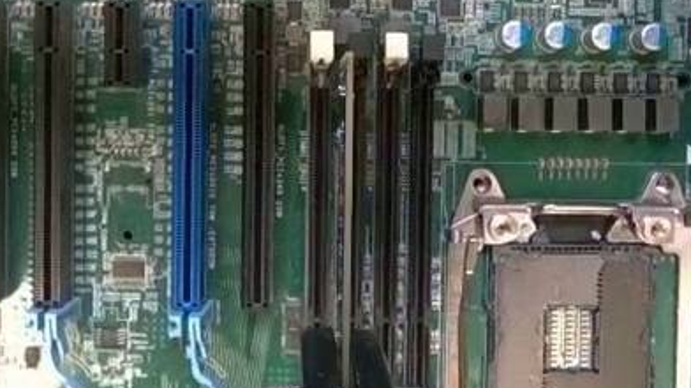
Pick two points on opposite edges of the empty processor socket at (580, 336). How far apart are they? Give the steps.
Physical size ≈ 4.9 cm
Endpoints: (489, 331), (649, 340)
Apparent size = √((649 − 489)² + (340 − 331)²) = 160 px
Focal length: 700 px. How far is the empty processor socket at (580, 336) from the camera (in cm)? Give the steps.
Distance from the camera = focal length × physical size ÷ apparent size = 700 × 4.9 ÷ 160 = 21.4 cm
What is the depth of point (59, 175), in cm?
20.3
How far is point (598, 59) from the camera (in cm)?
21.0
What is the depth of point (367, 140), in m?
0.208
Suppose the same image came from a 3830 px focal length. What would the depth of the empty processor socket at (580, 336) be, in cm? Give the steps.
Distance from the camera = focal length × physical size ÷ apparent size = 3830 × 4.9 ÷ 160 = 117.3 cm
